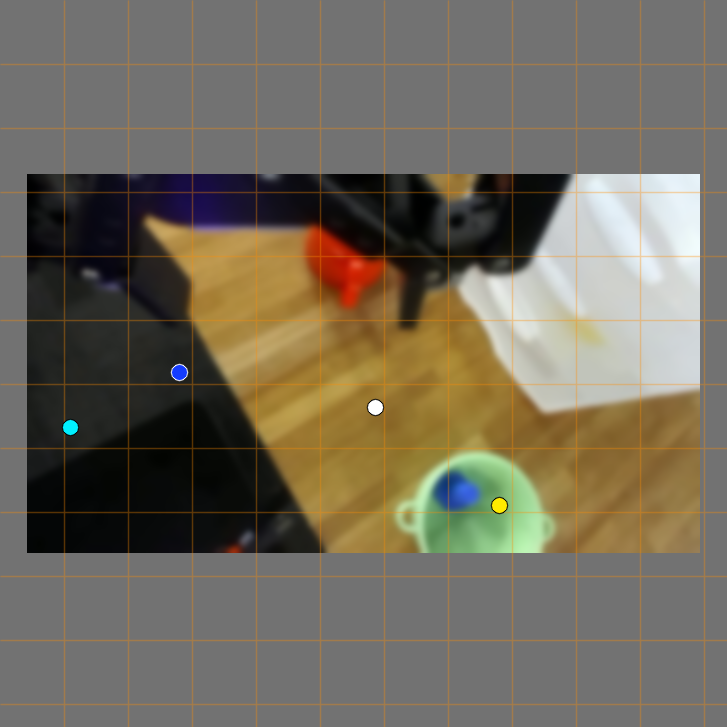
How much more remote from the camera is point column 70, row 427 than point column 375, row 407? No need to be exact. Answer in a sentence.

It's 23 in deeper.

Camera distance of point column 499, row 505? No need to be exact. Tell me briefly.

Estimated at 20 in.

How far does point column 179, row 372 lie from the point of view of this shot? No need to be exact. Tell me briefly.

Depth: 47 in.

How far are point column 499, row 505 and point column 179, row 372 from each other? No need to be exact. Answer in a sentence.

The distance is about 41 in.

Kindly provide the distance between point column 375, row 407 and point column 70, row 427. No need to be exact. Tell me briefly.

Just about 41 in.

